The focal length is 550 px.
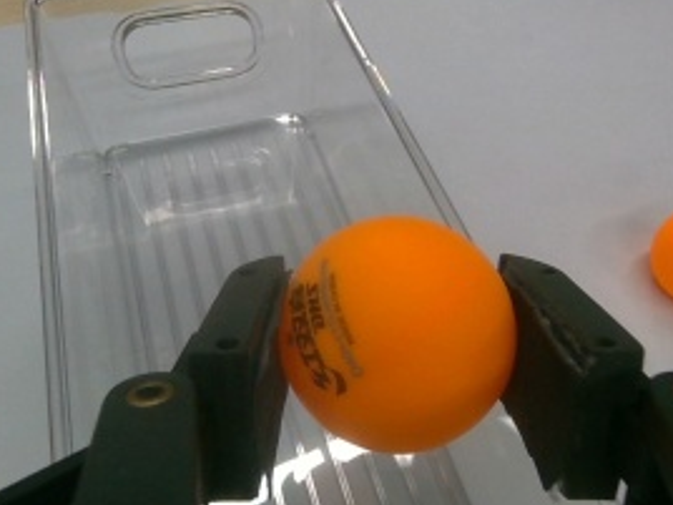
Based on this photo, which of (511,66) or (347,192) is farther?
(511,66)

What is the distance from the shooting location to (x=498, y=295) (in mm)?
76

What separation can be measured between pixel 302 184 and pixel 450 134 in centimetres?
7.8

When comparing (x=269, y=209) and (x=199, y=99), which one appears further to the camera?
(x=199, y=99)

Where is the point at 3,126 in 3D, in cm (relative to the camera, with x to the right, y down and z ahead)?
(-15.1, -5.7, 24.8)

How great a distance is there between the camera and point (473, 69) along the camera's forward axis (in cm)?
28.8

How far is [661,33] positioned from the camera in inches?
12.38

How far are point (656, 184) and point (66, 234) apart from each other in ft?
0.849

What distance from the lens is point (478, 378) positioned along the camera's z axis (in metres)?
0.072

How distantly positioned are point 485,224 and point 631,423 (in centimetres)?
17.2

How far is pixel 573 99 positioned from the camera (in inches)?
11.03

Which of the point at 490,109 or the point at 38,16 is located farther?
the point at 490,109

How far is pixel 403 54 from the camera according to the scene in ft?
0.958

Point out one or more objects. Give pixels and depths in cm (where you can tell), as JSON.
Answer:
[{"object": "clear plastic bin", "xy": [184, 179]}, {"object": "orange ping-pong ball", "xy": [398, 335], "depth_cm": 6.9}]

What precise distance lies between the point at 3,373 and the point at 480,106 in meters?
0.235

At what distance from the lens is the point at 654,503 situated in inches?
2.51

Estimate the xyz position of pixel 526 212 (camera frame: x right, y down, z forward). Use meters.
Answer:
(0.083, -0.017, 0.237)

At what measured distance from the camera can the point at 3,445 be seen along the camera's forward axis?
6.90 inches
